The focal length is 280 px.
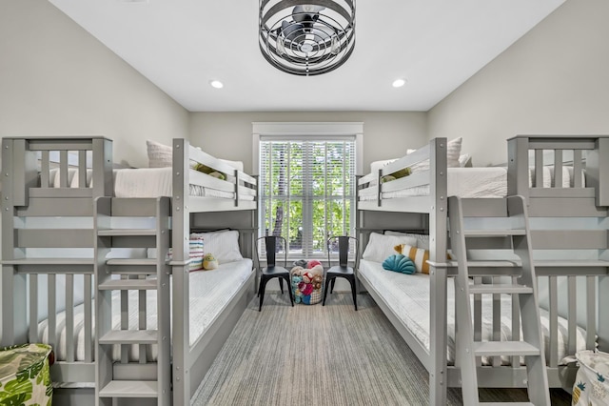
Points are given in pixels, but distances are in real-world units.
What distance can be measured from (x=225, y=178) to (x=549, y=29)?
2807 millimetres

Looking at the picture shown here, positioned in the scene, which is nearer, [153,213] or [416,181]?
[153,213]

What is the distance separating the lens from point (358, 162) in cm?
393

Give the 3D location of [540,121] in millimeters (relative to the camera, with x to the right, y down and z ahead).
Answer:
(1750, -602, 2096)

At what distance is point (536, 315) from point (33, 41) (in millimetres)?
3198

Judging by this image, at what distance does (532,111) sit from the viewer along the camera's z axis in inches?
85.7

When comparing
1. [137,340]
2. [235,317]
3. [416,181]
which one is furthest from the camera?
[235,317]

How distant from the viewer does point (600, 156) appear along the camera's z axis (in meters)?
1.48

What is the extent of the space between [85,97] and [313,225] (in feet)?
9.23

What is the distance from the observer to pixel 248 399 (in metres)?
1.79

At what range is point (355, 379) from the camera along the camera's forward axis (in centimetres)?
200

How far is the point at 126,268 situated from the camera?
1.49 m

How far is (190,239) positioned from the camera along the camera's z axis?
3154mm

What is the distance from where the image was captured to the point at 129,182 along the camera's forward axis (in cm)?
159

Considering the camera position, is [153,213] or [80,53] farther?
[80,53]

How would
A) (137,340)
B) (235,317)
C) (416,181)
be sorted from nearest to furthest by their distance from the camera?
(137,340) → (416,181) → (235,317)

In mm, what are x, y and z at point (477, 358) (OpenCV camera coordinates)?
(912, 822, 1496)

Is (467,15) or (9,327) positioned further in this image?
(467,15)

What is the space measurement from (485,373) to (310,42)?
6.87 feet

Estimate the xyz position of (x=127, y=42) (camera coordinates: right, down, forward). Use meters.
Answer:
(-1.44, -1.30, 2.30)

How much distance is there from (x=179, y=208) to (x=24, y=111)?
1.19 metres

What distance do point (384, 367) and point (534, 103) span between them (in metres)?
2.31

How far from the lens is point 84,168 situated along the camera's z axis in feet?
5.11
